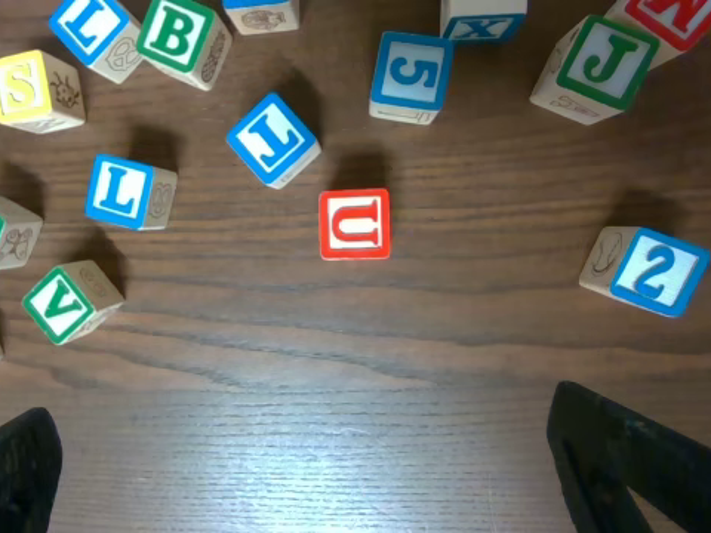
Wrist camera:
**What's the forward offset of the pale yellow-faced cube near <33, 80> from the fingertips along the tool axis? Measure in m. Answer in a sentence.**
Along the gripper's pointing direction, the pale yellow-faced cube near <33, 80> lies ahead of the fingertips by 0.168 m.

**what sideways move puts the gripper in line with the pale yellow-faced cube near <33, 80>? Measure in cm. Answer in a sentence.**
The left/right displacement of the pale yellow-faced cube near <33, 80> relative to the tool tip is 12.2 cm left.

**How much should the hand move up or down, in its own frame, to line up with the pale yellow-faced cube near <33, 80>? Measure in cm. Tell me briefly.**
Go 5.7 cm up.

